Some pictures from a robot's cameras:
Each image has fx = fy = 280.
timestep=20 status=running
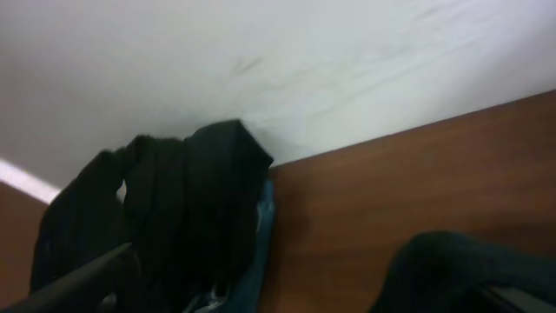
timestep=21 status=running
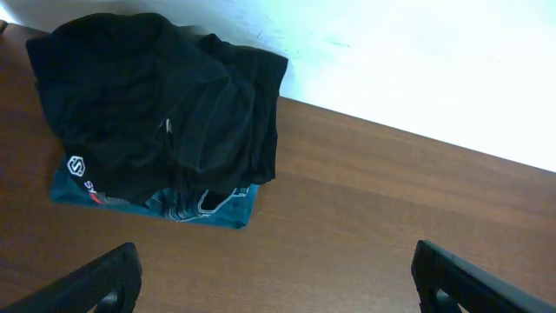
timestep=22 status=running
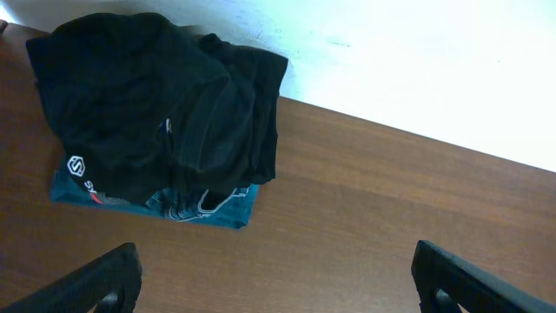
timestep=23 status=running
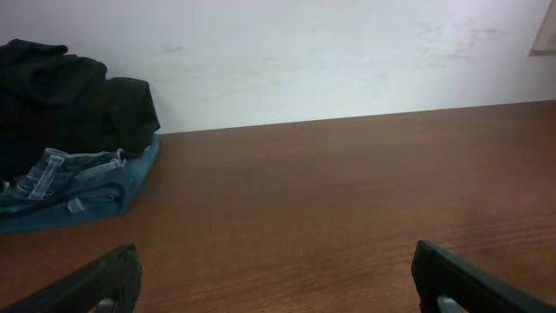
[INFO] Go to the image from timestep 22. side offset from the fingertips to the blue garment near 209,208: 8.9 centimeters left
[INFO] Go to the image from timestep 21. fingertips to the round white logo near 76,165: 31.5 centimeters
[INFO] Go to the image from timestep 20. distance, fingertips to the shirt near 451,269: 5.2 centimeters
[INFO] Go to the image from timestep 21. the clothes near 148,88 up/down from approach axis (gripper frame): 0.9 centimeters up
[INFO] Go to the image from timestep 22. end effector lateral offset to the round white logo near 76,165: 22.7 centimeters left
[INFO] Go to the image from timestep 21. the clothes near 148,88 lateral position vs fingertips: 13.3 centimeters left
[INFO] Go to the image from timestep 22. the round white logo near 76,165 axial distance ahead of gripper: 20.6 centimeters
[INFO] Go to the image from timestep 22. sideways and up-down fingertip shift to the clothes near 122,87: 15.9 centimeters left, 1.0 centimeters up
